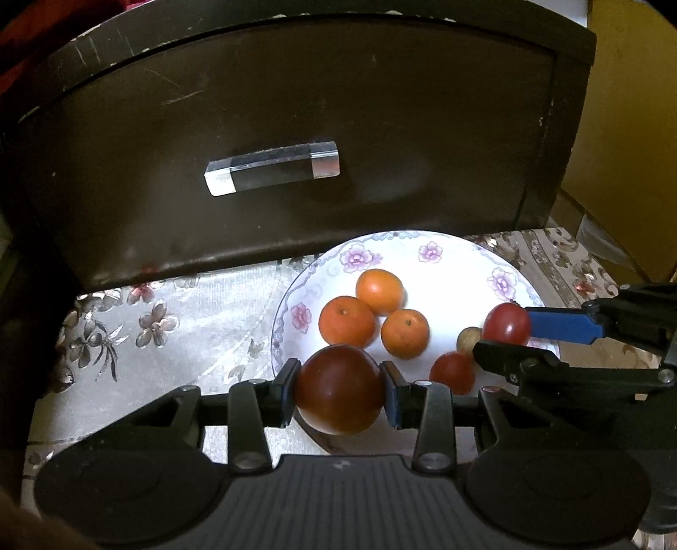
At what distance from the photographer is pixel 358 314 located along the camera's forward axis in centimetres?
19.1

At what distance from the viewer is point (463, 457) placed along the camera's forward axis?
0.150 meters

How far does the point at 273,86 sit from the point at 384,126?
80 millimetres

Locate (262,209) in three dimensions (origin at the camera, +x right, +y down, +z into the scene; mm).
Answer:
(-59, -64, 228)

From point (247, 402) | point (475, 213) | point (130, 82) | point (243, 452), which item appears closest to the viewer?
point (243, 452)

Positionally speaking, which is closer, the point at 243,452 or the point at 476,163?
the point at 243,452

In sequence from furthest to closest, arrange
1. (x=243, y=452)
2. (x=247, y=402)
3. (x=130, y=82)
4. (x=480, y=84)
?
1. (x=480, y=84)
2. (x=130, y=82)
3. (x=247, y=402)
4. (x=243, y=452)

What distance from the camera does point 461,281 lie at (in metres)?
0.225

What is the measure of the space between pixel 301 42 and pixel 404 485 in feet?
0.689

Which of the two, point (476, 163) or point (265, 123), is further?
point (476, 163)

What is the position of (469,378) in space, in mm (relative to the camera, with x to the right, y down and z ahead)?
(73, 47, 163)

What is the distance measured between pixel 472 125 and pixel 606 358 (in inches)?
8.35

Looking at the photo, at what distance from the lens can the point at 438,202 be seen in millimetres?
247

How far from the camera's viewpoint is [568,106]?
0.590 feet

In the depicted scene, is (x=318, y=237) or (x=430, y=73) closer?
(x=430, y=73)

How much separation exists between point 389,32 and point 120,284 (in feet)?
1.012

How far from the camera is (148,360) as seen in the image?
206 millimetres

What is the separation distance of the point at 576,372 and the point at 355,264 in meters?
0.171

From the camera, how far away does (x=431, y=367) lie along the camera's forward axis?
173mm

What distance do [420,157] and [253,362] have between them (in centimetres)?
19.1

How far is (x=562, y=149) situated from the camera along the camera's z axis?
0.212 meters

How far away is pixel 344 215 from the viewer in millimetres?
244

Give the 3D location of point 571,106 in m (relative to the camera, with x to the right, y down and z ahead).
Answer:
(0.199, -0.161, 0.179)
